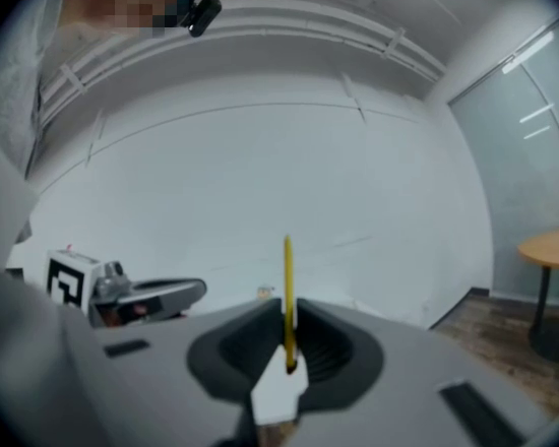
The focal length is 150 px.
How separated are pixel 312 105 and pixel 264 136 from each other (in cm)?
50.7

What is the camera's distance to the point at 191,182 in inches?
33.78

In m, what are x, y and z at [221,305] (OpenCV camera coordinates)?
(-0.342, 0.472, 0.797)

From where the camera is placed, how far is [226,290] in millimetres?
809

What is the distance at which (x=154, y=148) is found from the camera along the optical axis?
85.9 centimetres

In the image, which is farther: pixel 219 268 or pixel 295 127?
pixel 295 127

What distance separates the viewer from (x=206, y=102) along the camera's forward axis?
943 millimetres

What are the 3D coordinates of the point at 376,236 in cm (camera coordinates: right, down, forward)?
(65.5, 8.6, 91.8)

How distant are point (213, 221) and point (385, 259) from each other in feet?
3.742

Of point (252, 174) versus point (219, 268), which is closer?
point (219, 268)

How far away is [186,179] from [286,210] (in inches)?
25.62

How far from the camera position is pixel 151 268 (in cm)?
77.9

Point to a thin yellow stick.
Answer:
(287,295)

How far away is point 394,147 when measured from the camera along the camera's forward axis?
3.396ft

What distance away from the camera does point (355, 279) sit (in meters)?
0.871

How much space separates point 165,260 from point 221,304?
42.6 cm

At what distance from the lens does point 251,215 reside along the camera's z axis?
2.856ft

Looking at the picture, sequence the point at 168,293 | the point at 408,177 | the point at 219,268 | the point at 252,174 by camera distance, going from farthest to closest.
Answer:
the point at 408,177, the point at 252,174, the point at 219,268, the point at 168,293
